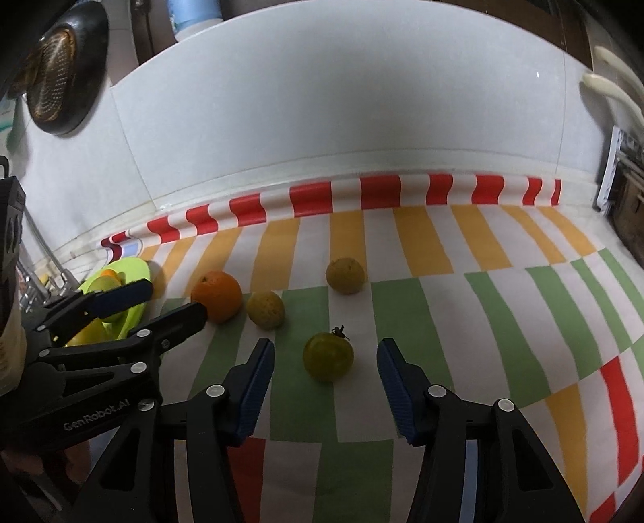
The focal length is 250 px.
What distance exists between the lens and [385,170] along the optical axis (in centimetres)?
24.3

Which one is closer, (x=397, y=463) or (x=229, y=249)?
(x=397, y=463)

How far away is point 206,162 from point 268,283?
0.173 m

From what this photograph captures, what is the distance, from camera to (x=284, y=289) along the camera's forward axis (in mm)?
198

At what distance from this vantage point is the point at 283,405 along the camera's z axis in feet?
0.424

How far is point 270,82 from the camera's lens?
0.186m

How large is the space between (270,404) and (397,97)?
11.23 inches

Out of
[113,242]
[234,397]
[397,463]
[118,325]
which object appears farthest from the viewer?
[113,242]

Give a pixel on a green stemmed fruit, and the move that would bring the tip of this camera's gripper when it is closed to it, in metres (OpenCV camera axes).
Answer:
[328,355], offset (0.001, 0.005, -0.002)

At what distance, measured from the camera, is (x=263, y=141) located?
234mm

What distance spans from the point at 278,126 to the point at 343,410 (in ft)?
0.848

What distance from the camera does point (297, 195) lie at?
9.88 inches

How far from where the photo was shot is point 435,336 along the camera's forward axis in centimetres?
14.6

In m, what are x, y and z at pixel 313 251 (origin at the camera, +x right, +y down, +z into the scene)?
(-0.011, -0.023, 0.227)

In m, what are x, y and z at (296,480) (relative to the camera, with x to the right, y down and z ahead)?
(-0.015, 0.105, 0.096)

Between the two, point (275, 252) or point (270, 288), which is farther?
point (275, 252)

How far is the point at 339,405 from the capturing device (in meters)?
0.126

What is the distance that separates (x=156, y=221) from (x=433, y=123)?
356 millimetres
